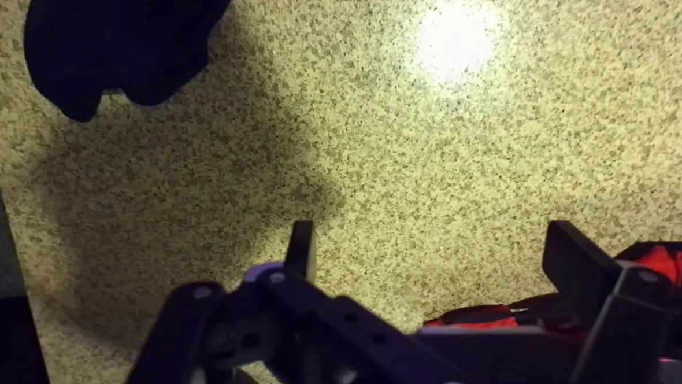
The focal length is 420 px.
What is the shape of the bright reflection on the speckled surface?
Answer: The bright reflection is roughly round.
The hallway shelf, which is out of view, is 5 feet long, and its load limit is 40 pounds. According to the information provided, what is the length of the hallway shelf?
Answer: The hallway shelf is 5 feet long.
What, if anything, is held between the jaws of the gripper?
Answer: Nothing is held between the jaws of the gripper.
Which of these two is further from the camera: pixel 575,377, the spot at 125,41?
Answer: The spot at 125,41.
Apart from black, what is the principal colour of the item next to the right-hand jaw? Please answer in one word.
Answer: Red
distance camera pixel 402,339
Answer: ~8.4cm.
